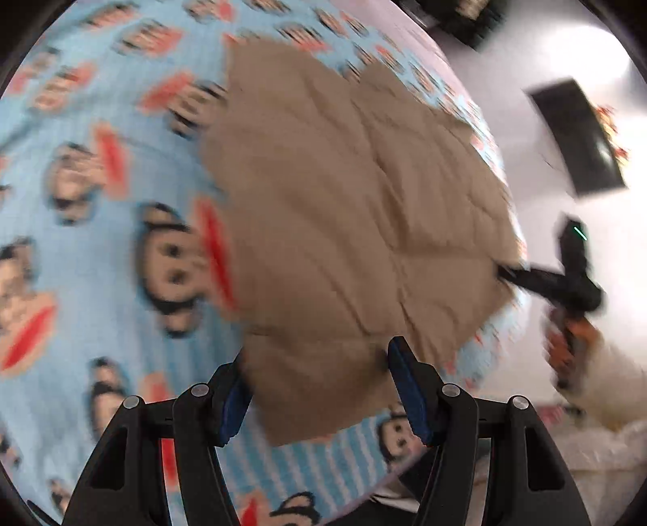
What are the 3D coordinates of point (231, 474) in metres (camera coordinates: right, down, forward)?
(-0.058, 0.123, 0.111)

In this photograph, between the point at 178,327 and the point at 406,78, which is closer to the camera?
the point at 178,327

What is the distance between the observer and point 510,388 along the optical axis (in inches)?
42.58

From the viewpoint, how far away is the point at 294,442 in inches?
5.41

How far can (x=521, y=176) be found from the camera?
1.091 metres

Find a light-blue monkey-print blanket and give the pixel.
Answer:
[81,283]

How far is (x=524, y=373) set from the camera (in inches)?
40.65

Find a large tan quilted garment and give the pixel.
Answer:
(344, 211)

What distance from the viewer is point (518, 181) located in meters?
1.110

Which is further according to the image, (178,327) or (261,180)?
(261,180)

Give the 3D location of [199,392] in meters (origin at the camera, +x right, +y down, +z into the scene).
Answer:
(-0.045, 0.041, 0.074)

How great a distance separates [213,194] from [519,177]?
1679 mm

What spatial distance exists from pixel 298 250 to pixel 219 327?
0.067 metres

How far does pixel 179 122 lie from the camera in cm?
13.7

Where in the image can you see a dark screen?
(578, 137)

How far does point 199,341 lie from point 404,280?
15.6 cm

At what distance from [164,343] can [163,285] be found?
0.034 m

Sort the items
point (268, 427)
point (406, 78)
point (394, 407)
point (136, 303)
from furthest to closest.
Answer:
point (406, 78) → point (394, 407) → point (268, 427) → point (136, 303)

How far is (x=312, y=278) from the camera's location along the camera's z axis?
0.148 meters

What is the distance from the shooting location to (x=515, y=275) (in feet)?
0.913
